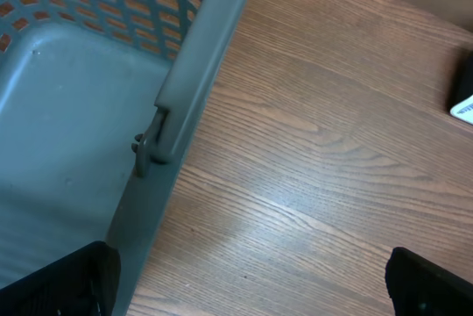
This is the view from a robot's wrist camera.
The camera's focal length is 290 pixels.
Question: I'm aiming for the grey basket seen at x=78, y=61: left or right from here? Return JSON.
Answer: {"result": "left"}

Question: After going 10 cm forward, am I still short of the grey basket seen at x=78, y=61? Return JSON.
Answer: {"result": true}

